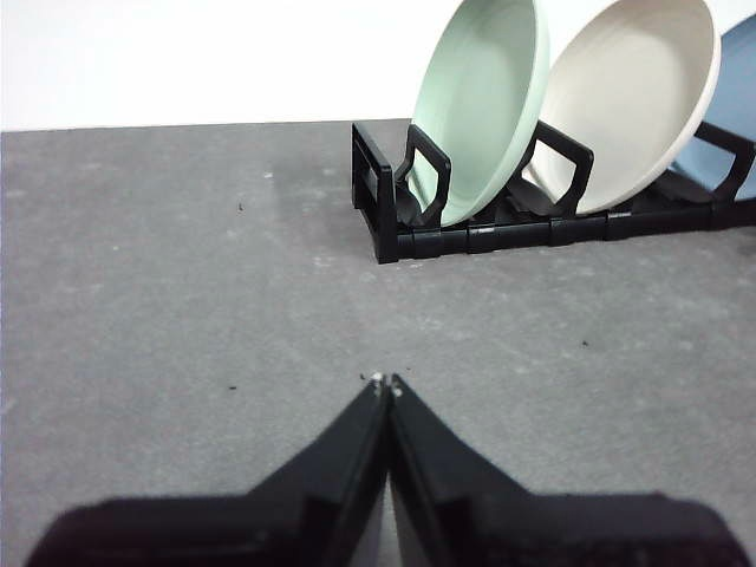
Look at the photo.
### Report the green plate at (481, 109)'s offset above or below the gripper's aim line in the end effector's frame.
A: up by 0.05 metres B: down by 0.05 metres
A

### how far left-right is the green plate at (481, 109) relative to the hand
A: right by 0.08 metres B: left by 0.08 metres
A

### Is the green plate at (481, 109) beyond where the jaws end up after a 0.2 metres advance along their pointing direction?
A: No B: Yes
B

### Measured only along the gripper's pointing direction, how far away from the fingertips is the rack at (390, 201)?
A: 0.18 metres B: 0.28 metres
B

